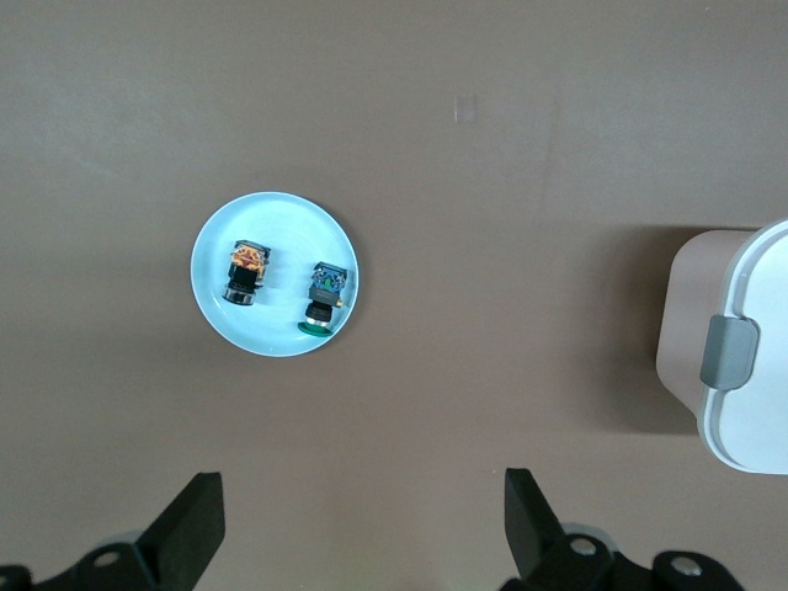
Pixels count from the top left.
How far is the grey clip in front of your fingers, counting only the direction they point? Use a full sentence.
Ignoring sideways offset, the grey clip is ahead of the fingertips along the approach axis by 24.5 centimeters.
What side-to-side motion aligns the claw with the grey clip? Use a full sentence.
Lining my fingers up with the grey clip takes a sideways move of 29.4 centimeters to the right.
